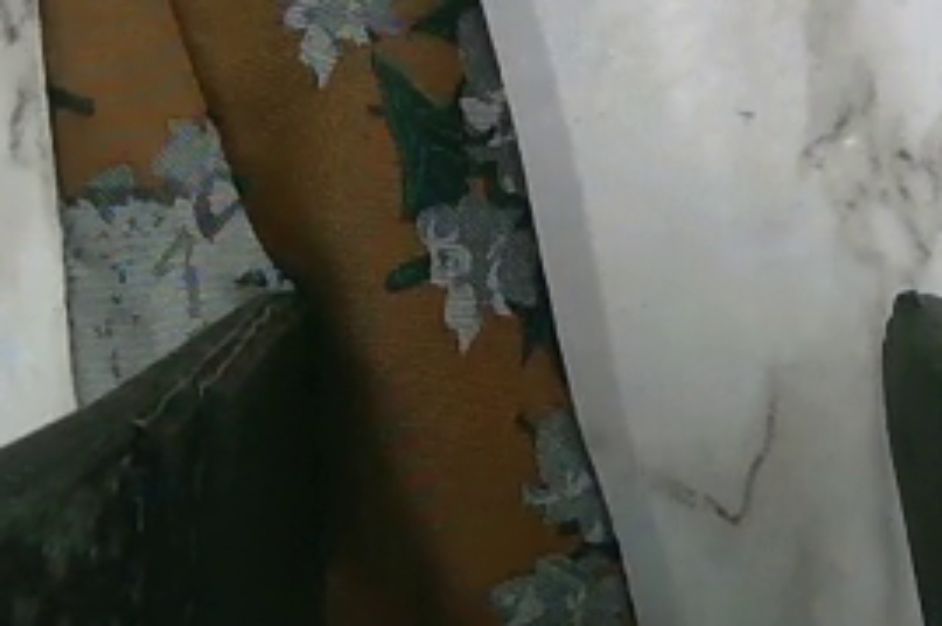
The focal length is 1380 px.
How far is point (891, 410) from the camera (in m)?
0.146
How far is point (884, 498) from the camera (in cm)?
15.5
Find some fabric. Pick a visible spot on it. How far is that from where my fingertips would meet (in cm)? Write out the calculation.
Where the fingertips would meet: at (598, 329), depth ≈ 14.9 cm
Fabric: at (264, 26), depth ≈ 14.2 cm
Ahead = object depth - fingertip depth = 14.2 - 14.9 = -0.7 cm
Right of the fingertips ≈ -3.4 cm
Down from the fingertips ≈ -3.2 cm
Straight-line distance = sqrt(ahead^2 + right^2 + down^2) = sqrt((-0.7)^2 + (-3.4)^2 + (-3.2)^2) = 4.7 cm
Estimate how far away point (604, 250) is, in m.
0.156
